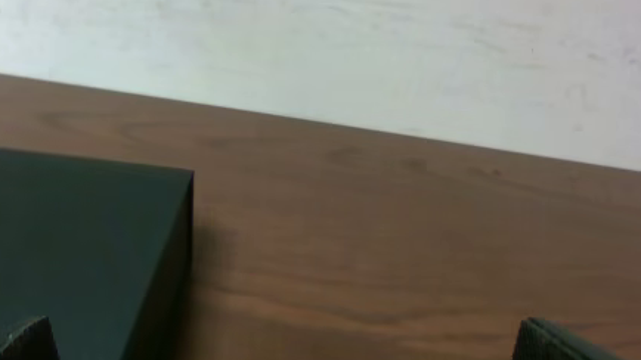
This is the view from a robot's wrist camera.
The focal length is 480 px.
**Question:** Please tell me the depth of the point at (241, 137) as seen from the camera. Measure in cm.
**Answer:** Close to 54.3 cm.

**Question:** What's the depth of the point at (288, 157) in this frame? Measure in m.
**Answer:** Around 0.522 m.

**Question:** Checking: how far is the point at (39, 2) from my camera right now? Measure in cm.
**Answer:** Approximately 54.3 cm.

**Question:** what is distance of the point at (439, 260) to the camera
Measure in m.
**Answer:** Maybe 0.409 m.

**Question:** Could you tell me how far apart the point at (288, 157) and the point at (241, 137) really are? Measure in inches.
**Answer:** My estimate is 2.5 in.

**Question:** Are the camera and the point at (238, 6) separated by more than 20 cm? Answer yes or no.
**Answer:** yes

